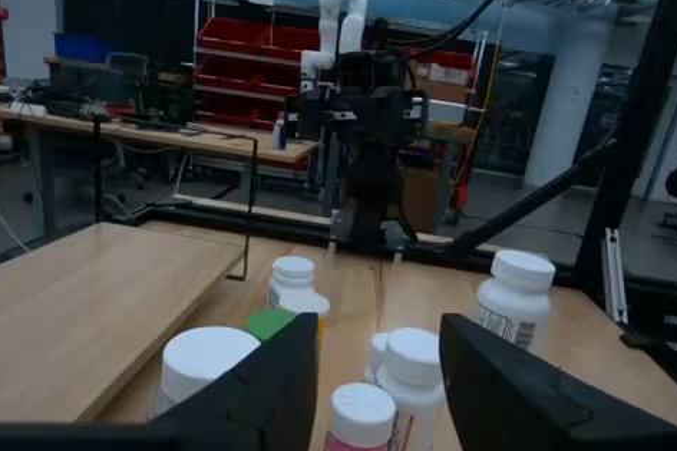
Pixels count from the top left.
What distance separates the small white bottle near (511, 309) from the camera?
~396 mm.

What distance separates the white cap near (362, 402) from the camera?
~276 mm.

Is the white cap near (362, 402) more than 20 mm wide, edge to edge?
Yes.

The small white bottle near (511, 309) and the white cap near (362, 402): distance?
~184 mm.

